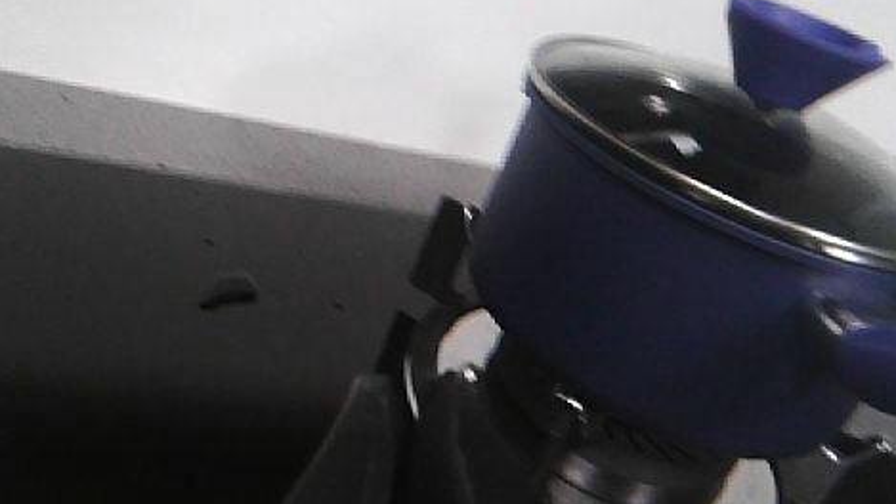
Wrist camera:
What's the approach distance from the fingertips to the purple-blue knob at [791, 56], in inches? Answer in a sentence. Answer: Only counting the approach direction, the purple-blue knob at [791, 56] is forward of the fingertip plane by 8.1 in.
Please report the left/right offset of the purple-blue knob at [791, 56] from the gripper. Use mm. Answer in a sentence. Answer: In the left-right direction, the purple-blue knob at [791, 56] is displaced from the claw by 127 mm to the right.
